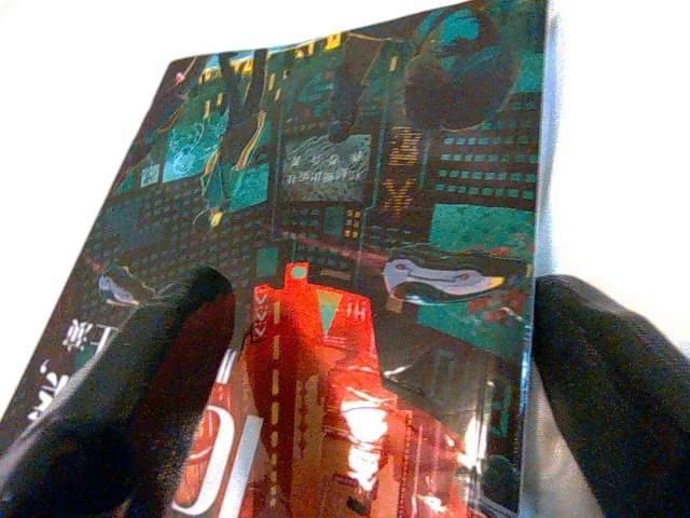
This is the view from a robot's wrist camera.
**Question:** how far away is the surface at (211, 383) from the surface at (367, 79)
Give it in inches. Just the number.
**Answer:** 3.5

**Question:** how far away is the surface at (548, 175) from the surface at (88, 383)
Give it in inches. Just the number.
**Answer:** 4.0

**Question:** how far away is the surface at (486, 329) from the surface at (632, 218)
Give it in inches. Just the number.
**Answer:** 1.7

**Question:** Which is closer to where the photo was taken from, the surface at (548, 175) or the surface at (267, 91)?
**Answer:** surface at (548, 175)

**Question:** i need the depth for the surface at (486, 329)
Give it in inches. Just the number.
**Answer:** 3.4

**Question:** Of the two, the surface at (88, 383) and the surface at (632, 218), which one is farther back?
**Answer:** surface at (632, 218)

